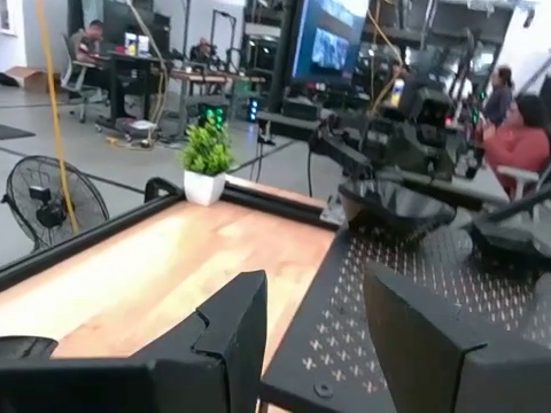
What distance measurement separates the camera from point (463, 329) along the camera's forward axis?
0.210ft

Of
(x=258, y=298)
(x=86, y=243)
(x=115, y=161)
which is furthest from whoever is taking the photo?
(x=115, y=161)

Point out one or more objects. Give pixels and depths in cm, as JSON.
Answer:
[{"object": "tray", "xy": [308, 321], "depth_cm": 23.1}]

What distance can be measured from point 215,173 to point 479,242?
1.674 feet

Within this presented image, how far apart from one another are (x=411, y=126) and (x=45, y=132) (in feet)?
14.947

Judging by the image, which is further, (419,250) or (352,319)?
(419,250)

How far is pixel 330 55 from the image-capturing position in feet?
4.353

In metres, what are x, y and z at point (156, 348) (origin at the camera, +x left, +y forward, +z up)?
(0.020, 0.062, -0.024)

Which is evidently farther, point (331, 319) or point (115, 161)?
point (115, 161)

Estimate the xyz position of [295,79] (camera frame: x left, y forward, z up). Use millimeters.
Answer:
(-62, 1153, 392)

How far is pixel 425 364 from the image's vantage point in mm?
69

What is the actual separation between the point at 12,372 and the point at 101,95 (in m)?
5.522

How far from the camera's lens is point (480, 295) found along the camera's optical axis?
29.7 centimetres

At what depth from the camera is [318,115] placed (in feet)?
3.935

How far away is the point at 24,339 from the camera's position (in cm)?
35.9

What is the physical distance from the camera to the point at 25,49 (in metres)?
5.580

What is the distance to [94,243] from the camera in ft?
1.840

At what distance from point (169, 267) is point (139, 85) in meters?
4.656
